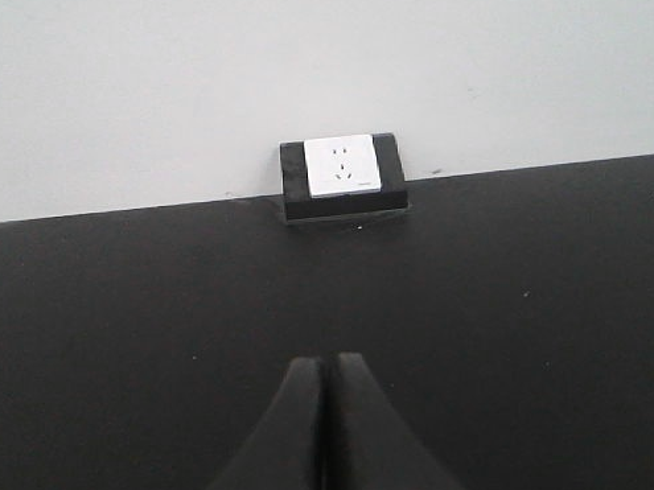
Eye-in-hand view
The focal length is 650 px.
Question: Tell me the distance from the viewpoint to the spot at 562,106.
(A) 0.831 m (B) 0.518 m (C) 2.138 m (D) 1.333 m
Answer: A

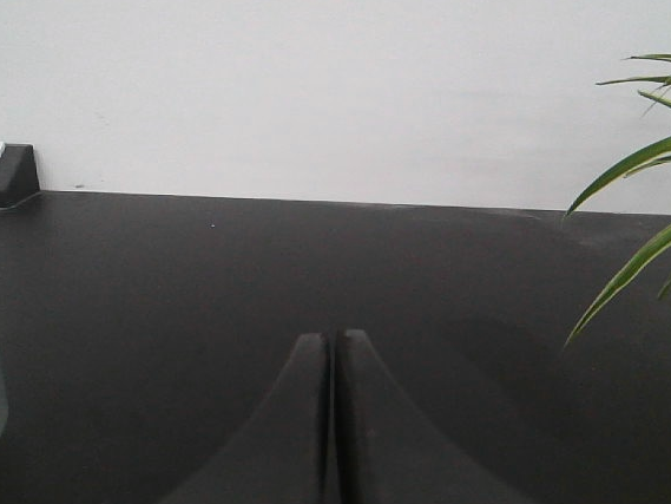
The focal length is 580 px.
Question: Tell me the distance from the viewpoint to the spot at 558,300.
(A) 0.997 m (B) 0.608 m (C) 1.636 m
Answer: B

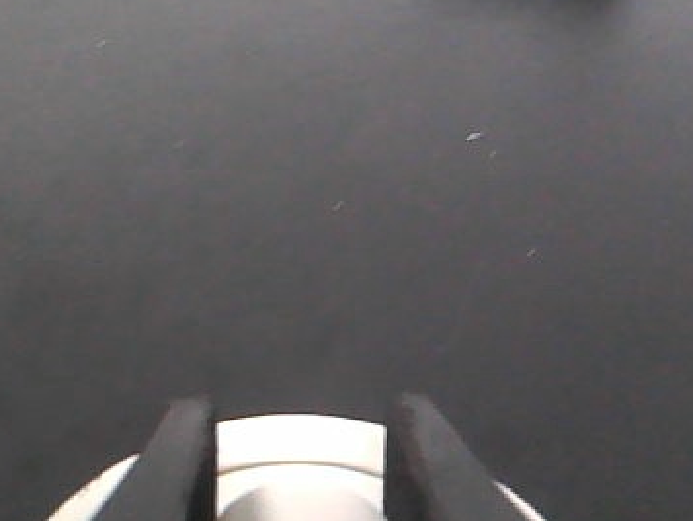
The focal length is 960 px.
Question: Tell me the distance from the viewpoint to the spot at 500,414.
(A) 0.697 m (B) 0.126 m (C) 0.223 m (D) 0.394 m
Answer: D

